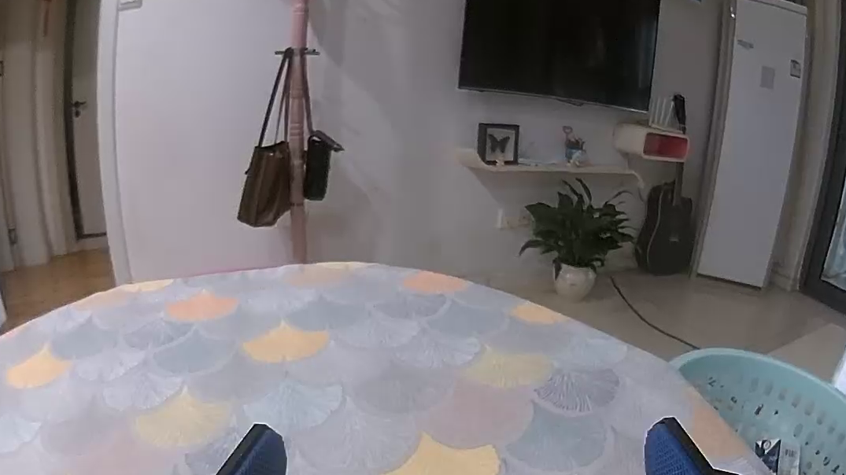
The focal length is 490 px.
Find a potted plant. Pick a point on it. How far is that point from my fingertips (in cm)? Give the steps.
Where the fingertips would meet: pixel (465, 423), depth: about 13.1 cm
Potted plant: pixel (578, 233), depth: about 202.2 cm
Forward = object depth - fingertip depth = 202.2 - 13.1 = 189.1 cm
Right of the fingertips: about 47.7 cm
Down from the fingertips: about -30.9 cm
Total distance = sqrt(forward^2 + right^2 + down^2) = sqrt(189.1^2 + 47.7^2 + (-30.9)^2) = 197.5 cm
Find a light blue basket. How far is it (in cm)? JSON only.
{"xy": [762, 395], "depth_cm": 50.3}
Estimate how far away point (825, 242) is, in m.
2.48
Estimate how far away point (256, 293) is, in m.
0.37
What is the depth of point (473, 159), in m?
1.92
